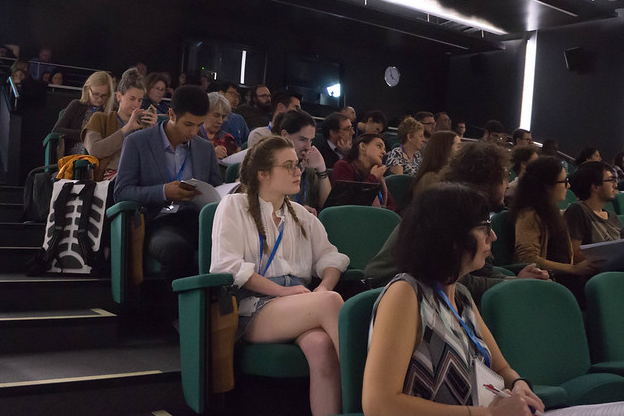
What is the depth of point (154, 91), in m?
5.09
